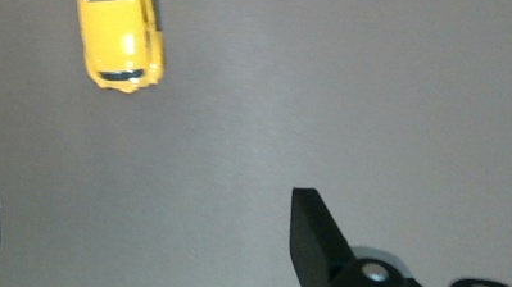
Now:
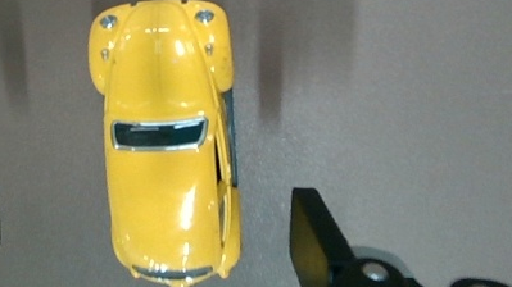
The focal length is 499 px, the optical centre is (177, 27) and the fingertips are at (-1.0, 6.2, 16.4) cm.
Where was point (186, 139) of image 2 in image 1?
out of view
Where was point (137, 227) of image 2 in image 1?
[100, 48]
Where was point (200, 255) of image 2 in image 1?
[138, 60]
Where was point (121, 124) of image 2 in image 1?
out of view
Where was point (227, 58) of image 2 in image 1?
out of view
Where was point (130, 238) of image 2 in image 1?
[96, 56]
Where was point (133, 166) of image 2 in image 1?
[96, 10]
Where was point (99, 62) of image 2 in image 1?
out of view
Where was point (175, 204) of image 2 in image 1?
[122, 32]
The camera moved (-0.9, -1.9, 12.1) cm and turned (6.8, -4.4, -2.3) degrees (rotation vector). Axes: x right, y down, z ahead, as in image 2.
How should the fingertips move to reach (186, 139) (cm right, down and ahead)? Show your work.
In image 1: out of view, so can't triangulate
Depth ≈ 15.2 cm
Right of the camera = (x - centre x) × depth / focal length = (186 - 177) × 15.2 / 499 = 0.3 cm
Down from the camera = (y - centre y) × depth / focal length = (139 - 27) × 15.2 / 499 = 3.4 cm
From the fingertips = (right, down, depth) - fingertips = (0.3, 3.4, 15.2) - (-1.0, 6.2, 16.4) = (1.3, -2.8, -1.2) cm
Between the fingers? no
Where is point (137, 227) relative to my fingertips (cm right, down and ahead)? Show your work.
In image 1: (100, 48)
Lens distortion: small
With the camera's turn undone = (100, 48) rotated by (-6.8, 4.4, 2.3) degrees = (136, 105)
Parallax in y = 105 - 227 = -122 px
Pixels from centre = 105 - 27 = 78 px
Depth = (focal length × move down - pixels from centre × move ahead) / parallax = (499 × (-1.9) - 78 × 12.1) / (-122) = (-948.1 - 943.8) / (-122) = -1891.9 / (-122) = 15.5 cm
Right of the camera = (x - centre x) × depth / focal length = (137 - 177) × 15.5 / 499 = -1.2 cm
Down from the camera = (y - centre y) × depth / focal length = (227 - 27) × 15.5 / 499 = 6.2 cm
From the fingertips = (right, down, depth) - fingertips = (-1.2, 6.2, 15.5) - (-1.0, 6.2, 16.4) = (-0.2, 0.0, -0.9) cm
Between the fingers? yes
